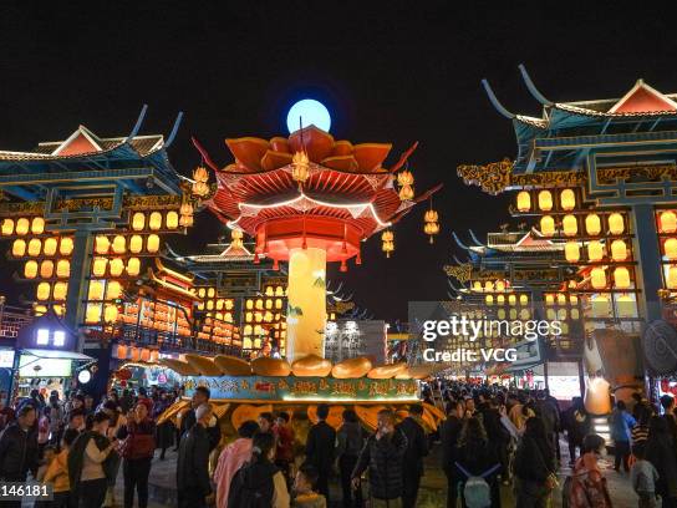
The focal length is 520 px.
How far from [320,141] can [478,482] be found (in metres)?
9.25

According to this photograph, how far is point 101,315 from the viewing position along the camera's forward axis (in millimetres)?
29281

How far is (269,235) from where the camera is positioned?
14309mm

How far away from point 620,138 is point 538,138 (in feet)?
11.7

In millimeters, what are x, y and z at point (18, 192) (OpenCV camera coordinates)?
(-19071, -3667, 31248)

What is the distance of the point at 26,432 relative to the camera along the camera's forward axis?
729 cm

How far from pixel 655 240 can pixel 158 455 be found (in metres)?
21.7

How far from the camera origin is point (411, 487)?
7.20 metres

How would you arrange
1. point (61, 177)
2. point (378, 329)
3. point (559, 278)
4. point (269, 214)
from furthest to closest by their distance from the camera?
point (559, 278)
point (61, 177)
point (378, 329)
point (269, 214)

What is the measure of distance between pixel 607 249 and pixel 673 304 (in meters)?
5.66

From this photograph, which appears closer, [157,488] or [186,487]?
[186,487]

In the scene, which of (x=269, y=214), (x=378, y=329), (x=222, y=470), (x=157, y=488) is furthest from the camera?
(x=378, y=329)

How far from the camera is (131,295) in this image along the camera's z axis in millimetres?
39756

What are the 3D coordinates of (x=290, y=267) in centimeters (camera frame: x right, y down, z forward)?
(-129, 35, 1417)

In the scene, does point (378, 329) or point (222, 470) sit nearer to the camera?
point (222, 470)

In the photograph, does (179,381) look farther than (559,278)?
No

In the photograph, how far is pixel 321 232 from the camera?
13.9m

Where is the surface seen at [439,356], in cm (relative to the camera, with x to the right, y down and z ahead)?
(366, 370, 1891)

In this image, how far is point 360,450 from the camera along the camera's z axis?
26.9 ft

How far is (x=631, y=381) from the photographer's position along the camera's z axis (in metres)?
18.9

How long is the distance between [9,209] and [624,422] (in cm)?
3174

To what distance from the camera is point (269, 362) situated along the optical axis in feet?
36.4

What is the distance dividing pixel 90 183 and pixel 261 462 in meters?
29.0
